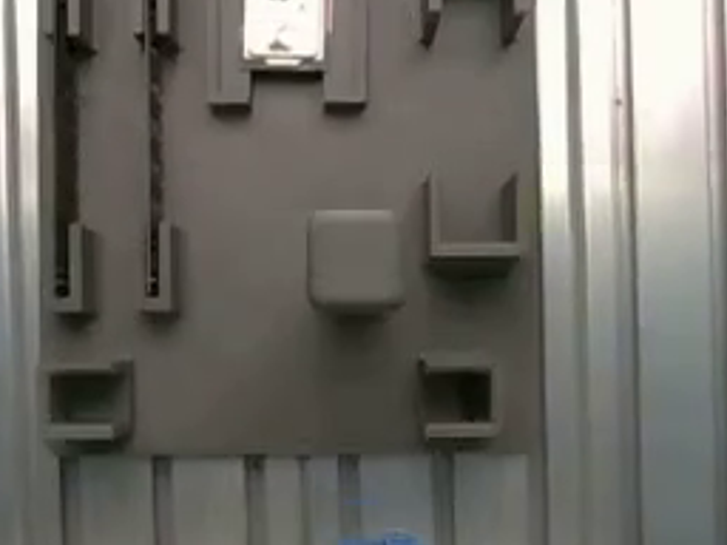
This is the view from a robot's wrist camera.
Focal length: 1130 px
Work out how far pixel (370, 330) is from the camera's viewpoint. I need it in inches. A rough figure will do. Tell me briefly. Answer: From the viewpoint of this photo, pixel (370, 330) is 19 inches away.
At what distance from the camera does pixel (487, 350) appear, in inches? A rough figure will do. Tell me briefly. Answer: Along the camera's viewing axis, pixel (487, 350) is 19 inches out.
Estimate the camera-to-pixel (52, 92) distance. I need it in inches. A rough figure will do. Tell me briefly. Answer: From the lens, pixel (52, 92) is about 18 inches away.
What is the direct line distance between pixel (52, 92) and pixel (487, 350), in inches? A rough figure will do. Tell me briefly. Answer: Pixel (52, 92) and pixel (487, 350) are 8 inches apart.
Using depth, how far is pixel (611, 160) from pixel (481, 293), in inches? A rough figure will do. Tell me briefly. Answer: Pixel (611, 160) and pixel (481, 293) are 3 inches apart.
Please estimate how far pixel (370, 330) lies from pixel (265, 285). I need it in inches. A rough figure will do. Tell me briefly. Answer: As the crow flies, pixel (370, 330) to pixel (265, 285) is 2 inches.
